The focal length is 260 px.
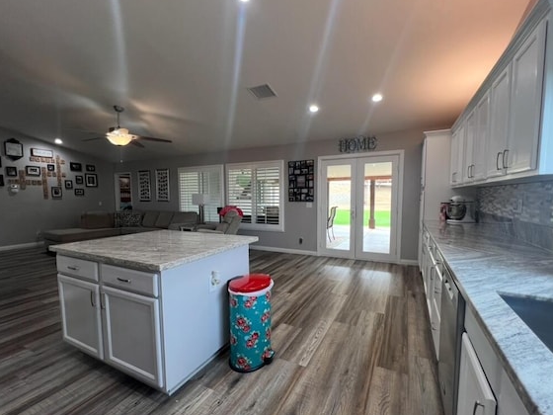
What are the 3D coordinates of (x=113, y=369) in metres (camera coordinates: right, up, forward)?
(-1.27, -1.26, 1.98)

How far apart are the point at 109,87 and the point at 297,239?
4.27 metres

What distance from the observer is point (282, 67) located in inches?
122

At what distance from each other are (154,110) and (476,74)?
15.4 feet

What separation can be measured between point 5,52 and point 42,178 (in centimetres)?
453

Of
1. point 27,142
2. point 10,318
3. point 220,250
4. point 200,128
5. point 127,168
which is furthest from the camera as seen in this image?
point 127,168

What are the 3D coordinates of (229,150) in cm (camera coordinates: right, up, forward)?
(-115, 139, 638)

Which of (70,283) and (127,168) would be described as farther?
(127,168)

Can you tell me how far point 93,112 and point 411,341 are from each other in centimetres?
619

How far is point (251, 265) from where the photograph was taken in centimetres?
481

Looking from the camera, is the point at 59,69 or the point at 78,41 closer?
the point at 78,41

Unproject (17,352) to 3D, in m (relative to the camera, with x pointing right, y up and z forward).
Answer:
(-2.21, -1.24, 2.19)

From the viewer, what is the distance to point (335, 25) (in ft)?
7.94

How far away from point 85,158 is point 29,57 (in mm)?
4990

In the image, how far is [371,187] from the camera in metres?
4.88

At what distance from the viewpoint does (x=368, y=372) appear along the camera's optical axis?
6.26ft

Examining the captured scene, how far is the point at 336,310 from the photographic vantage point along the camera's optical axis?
290cm

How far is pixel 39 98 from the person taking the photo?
14.9ft

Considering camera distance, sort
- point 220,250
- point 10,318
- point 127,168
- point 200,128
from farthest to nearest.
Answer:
point 127,168, point 200,128, point 10,318, point 220,250

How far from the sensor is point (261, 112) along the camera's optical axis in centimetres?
428

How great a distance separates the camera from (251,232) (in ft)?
20.7

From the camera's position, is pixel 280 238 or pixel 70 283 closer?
pixel 70 283

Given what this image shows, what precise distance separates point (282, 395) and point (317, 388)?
25cm
